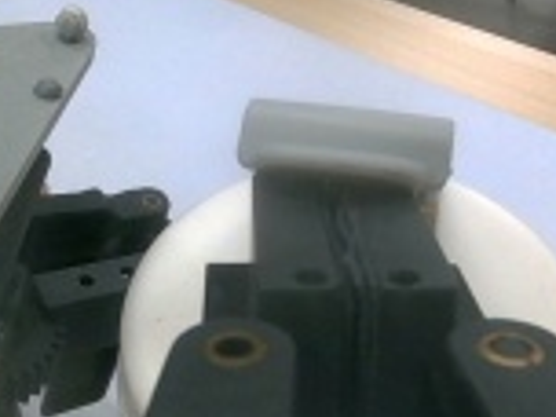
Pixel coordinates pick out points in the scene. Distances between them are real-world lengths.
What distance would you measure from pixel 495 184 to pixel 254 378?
286 millimetres

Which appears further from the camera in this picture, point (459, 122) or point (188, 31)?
point (188, 31)

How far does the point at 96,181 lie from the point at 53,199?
16.5cm

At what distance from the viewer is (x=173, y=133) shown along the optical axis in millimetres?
369

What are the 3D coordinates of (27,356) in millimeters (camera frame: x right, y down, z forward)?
(-50, 29, 158)

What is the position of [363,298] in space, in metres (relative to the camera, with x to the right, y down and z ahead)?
(0.009, 0.009, 0.081)

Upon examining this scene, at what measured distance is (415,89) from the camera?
0.39 metres

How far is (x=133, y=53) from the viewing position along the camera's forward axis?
0.43 m

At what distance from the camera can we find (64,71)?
130 mm

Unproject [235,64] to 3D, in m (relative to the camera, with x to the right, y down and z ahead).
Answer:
(-0.022, -0.076, 0.415)

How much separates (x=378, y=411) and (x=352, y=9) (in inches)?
17.71

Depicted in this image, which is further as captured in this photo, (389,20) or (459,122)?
(389,20)

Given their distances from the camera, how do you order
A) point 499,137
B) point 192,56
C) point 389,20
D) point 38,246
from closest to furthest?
point 38,246
point 499,137
point 192,56
point 389,20

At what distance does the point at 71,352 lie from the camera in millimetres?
172

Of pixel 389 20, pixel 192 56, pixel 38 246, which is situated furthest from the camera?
pixel 389 20

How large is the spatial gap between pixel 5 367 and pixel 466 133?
26.5 cm

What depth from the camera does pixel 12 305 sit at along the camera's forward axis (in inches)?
5.93

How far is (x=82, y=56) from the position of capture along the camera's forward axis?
0.446 ft

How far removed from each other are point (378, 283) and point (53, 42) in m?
0.08

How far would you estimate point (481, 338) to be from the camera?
0.07m

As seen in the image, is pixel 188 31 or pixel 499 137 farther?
pixel 188 31

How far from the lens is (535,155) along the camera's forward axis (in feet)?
1.15

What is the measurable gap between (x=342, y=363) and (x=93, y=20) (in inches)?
16.27
